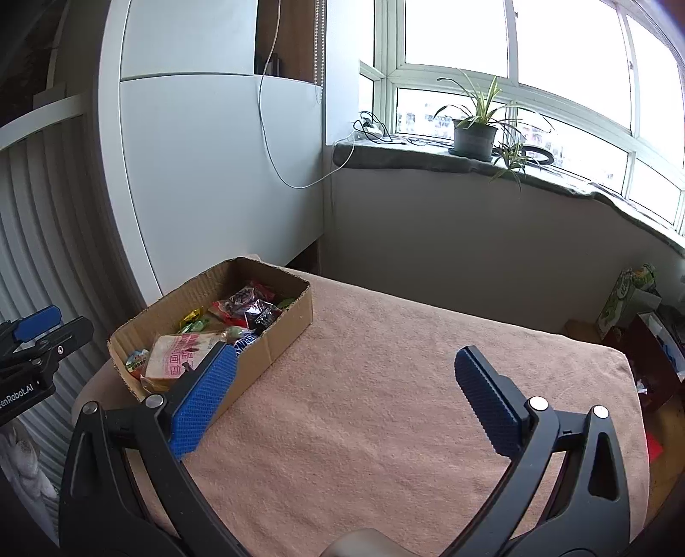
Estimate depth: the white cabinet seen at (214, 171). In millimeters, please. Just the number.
439
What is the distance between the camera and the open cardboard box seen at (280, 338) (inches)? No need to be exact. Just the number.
12
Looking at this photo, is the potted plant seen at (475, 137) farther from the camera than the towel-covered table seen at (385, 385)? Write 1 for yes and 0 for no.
1
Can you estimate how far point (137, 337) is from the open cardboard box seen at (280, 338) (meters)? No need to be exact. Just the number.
0.21
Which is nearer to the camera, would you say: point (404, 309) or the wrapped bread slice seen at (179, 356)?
wrapped bread slice seen at (179, 356)
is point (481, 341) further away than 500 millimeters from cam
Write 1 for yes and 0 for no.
0
